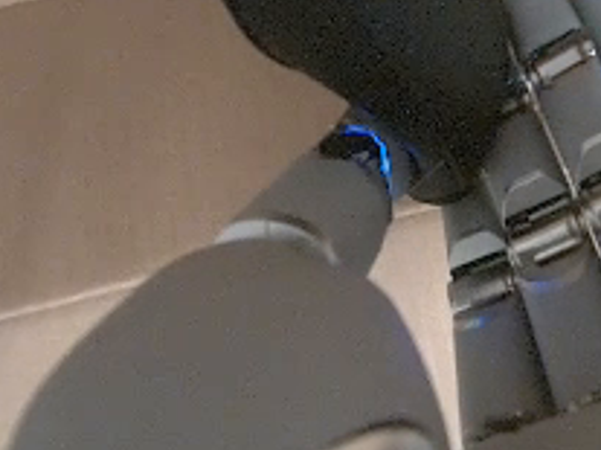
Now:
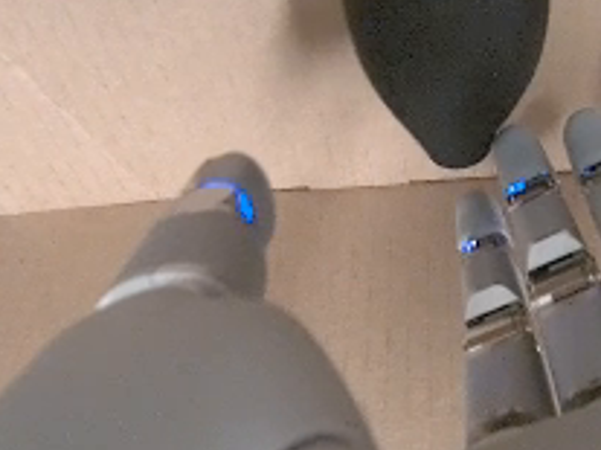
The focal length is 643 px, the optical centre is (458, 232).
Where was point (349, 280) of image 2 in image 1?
[228, 44]
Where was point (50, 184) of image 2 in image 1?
out of view
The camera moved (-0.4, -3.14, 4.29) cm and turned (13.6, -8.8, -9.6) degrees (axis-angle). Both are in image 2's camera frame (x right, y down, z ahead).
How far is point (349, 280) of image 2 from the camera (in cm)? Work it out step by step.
In image 1: (228, 44)
Lens distortion: small, but non-square pixels can throw off triangulation
Depth by eye ≈ 22.5 cm
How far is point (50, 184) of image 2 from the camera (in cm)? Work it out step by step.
In image 1: out of view, so can't triangulate
Depth by eye ≈ 24.4 cm
